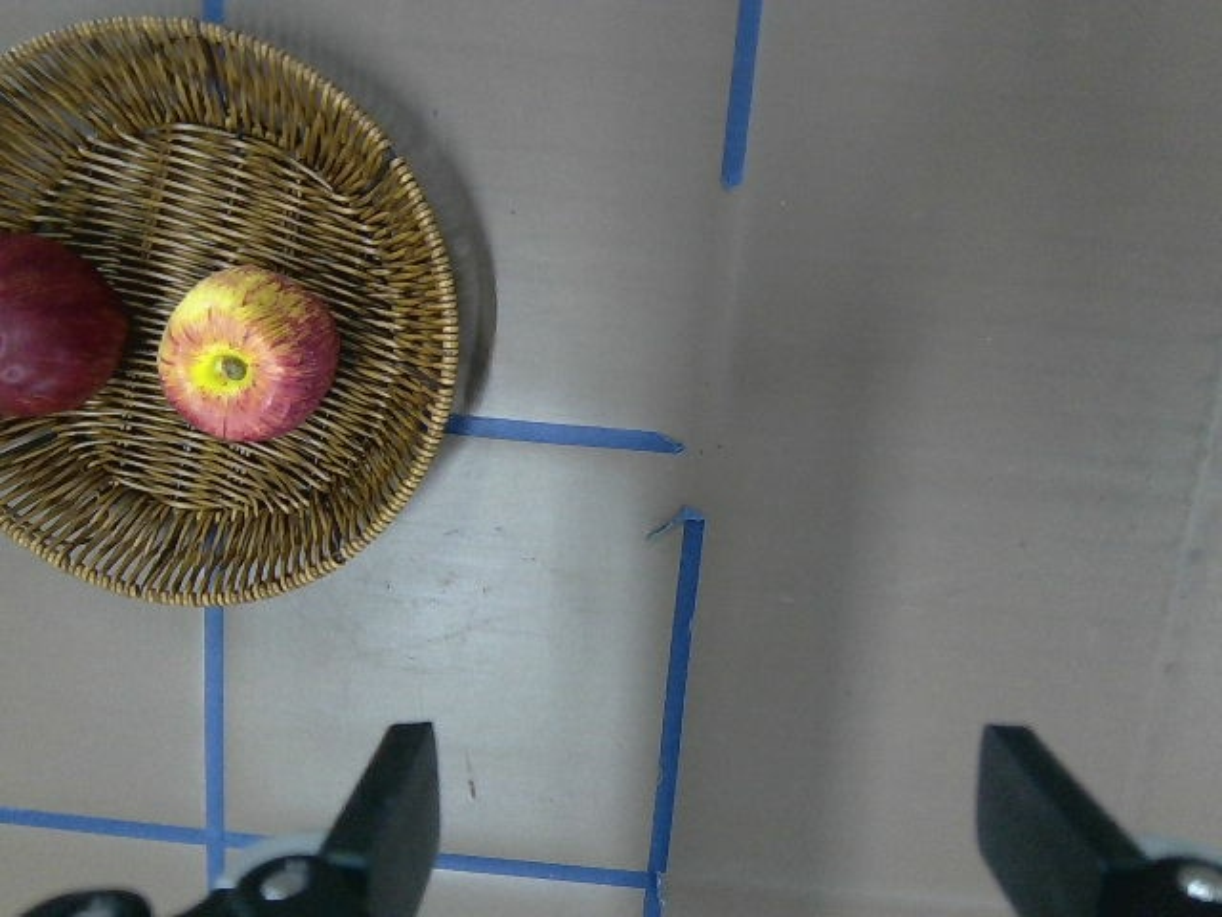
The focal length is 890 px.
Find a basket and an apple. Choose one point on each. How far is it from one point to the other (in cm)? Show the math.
Basket: pixel (172, 148), depth ≈ 39.8 cm
Apple: pixel (249, 354), depth ≈ 35.1 cm
Difference in the image plane ≈ 11.2 cm
Depth difference = 39.8 - 35.1 = 4.7 cm
Straight-line distance = √(difference in the image plane² + depth difference²) = √(11.2² + 4.7²) = 12.1 cm
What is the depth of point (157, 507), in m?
0.430
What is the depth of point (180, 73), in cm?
37.6
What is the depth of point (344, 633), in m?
0.453
